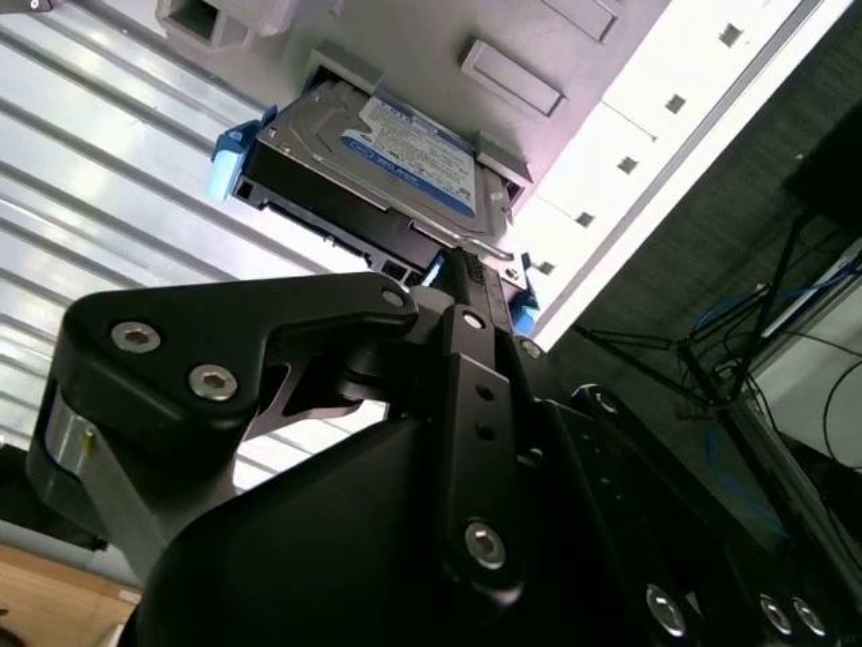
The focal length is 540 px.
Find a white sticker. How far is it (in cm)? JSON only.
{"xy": [406, 144], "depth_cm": 22.9}
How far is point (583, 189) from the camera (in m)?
0.322
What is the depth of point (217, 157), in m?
0.155
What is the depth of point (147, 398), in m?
0.070
